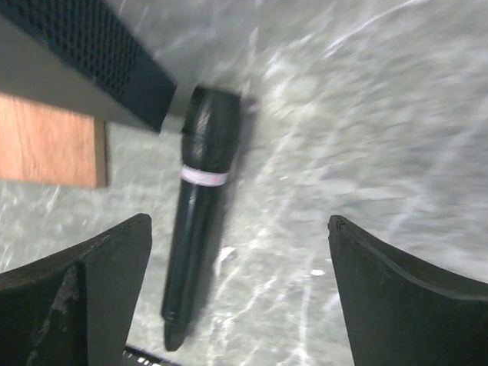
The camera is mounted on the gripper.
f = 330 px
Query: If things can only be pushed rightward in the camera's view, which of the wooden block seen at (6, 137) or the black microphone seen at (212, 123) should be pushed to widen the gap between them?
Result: The black microphone
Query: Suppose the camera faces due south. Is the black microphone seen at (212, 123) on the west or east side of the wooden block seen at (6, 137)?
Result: West
